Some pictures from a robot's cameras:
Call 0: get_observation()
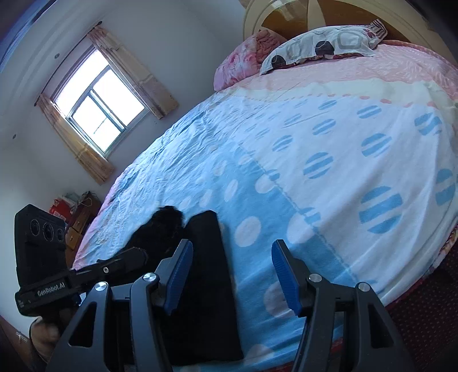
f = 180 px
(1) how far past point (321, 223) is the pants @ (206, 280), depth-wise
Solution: ~35 mm.
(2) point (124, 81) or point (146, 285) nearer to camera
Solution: Point (146, 285).
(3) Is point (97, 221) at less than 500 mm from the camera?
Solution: No.
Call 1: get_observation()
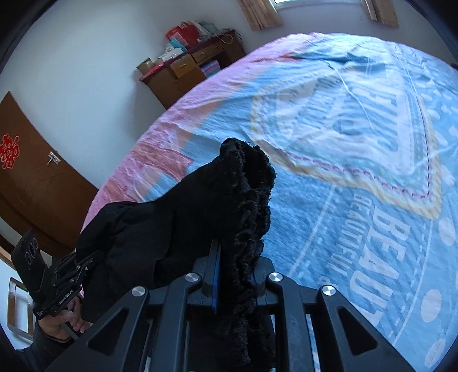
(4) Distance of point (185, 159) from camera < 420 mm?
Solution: Yes.
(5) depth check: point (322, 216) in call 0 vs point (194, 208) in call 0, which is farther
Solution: Point (194, 208) in call 0.
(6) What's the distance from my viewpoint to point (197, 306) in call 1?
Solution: ~62 mm.
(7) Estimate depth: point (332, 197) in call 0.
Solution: ~108 mm.
